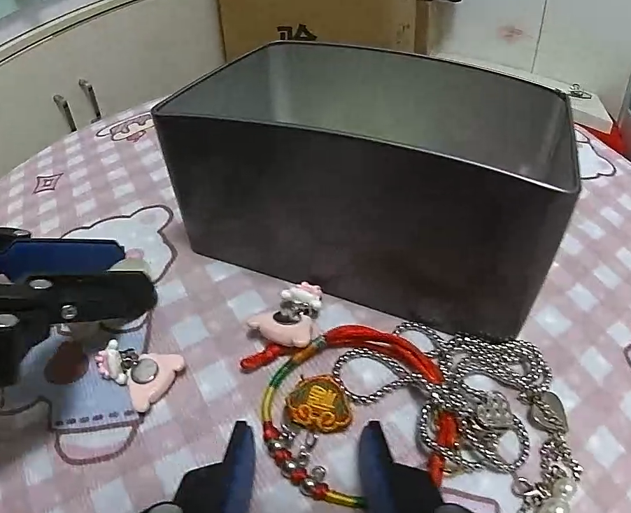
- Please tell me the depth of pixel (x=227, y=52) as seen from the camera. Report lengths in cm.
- ~106.6 centimetres
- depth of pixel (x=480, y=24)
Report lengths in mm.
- ~1354 millimetres
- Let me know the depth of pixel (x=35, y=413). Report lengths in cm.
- ~12.7 centimetres
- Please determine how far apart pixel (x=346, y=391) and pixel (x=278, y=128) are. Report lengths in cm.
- ~8.3 centimetres
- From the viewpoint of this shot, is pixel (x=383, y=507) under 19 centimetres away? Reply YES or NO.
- YES
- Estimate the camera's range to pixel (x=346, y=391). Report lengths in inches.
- ~5.2 inches
